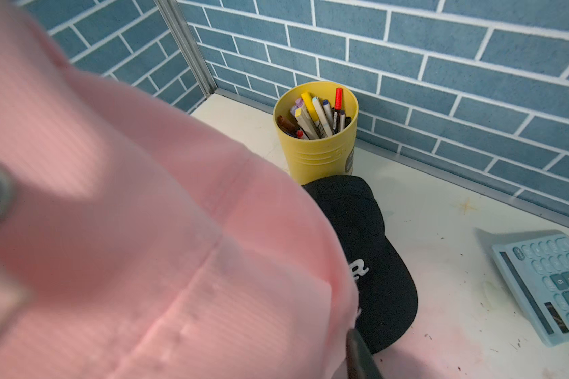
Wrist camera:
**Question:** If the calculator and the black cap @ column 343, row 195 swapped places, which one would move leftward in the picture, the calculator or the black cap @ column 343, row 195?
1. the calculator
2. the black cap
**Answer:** 1. the calculator

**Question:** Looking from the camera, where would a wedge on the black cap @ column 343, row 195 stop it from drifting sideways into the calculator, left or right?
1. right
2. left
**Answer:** 1. right

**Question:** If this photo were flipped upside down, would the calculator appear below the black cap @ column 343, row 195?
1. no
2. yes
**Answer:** 1. no

